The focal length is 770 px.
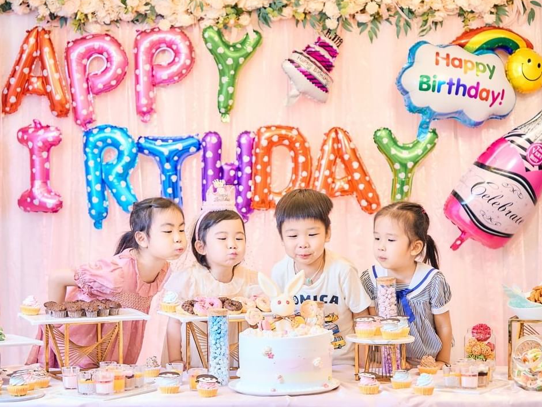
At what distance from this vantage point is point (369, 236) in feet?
15.2

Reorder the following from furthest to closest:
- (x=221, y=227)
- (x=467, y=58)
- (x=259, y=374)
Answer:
(x=467, y=58)
(x=221, y=227)
(x=259, y=374)

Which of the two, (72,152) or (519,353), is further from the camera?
(72,152)

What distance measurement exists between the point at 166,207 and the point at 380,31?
2.08m

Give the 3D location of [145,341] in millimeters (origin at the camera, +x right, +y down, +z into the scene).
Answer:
(-755, 825, 4584)

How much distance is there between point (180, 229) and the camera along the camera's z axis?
3.24 metres

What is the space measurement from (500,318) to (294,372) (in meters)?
2.49

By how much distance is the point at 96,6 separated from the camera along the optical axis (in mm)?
4489

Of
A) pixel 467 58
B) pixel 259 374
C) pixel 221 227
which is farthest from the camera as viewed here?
pixel 467 58

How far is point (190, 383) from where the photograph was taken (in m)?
2.60

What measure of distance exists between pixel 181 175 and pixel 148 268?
1.34m

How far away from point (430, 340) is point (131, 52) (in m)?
2.62

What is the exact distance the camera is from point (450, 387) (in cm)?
263

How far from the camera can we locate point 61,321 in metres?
2.69

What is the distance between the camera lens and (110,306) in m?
2.82

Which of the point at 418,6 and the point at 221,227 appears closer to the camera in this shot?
the point at 221,227

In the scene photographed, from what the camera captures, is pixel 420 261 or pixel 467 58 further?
pixel 467 58

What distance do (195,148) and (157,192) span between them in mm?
385

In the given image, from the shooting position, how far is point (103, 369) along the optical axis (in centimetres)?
255

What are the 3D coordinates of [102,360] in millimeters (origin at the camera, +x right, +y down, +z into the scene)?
(-649, 606, 2954)

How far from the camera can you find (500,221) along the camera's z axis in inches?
167

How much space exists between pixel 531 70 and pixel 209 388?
2969 millimetres

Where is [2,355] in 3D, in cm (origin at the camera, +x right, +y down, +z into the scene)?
(-163, 92, 462)
